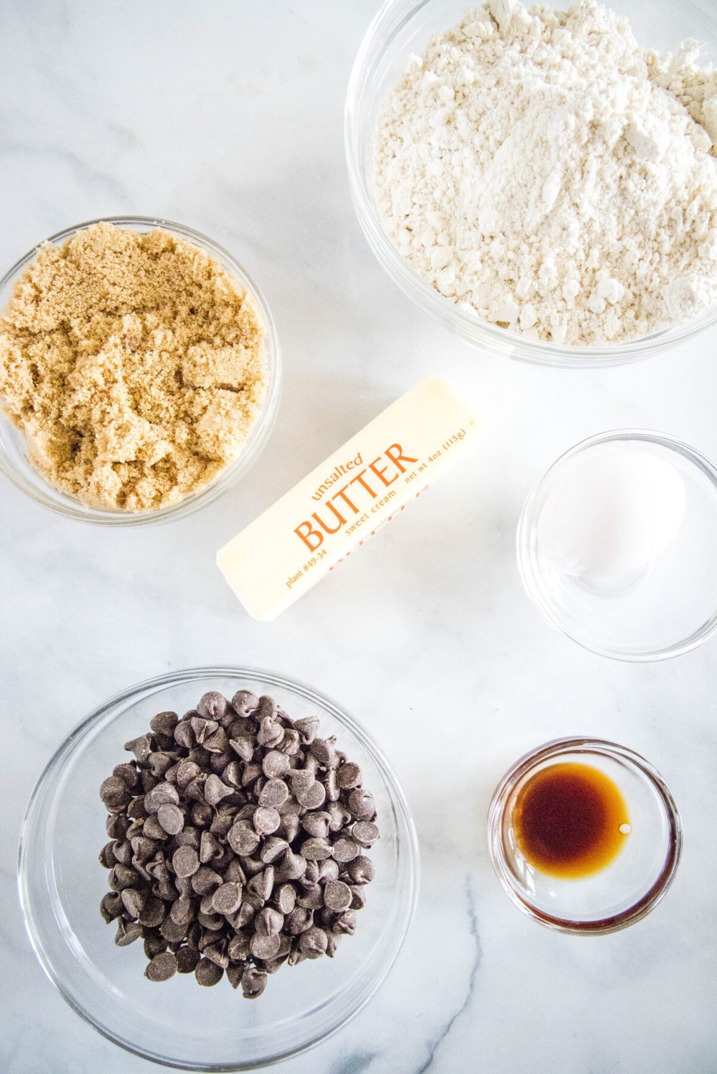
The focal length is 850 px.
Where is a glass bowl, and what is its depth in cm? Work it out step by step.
Pixel: (617, 877)
Edges: (544, 923), (643, 757)
Apparent size = √((643 - 544)² + (923 - 757)²) = 193 px
True size ≈ 7.9 cm
Distance from the camera = focal length × true size / apparent size = 850 × 7.9 / 193 = 34.8 cm
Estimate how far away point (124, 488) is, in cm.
31.3
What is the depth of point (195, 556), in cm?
36.0
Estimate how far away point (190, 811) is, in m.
0.300
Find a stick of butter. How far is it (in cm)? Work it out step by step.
Pixel: (348, 498)
Edges: (235, 593), (461, 400)
Apparent size = √((461 - 235)² + (593 - 400)²) = 297 px
True size ≈ 11.3 cm
Distance from the camera = focal length × true size / apparent size = 850 × 11.3 / 297 = 32.3 cm
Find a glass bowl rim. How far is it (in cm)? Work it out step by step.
Pixel: (585, 748)
Edges: (527, 753), (641, 919)
Apparent size = √((641 - 527)² + (919 - 753)²) = 201 px
True size ≈ 7.9 cm
Distance from the camera = focal length × true size / apparent size = 850 × 7.9 / 201 = 33.4 cm
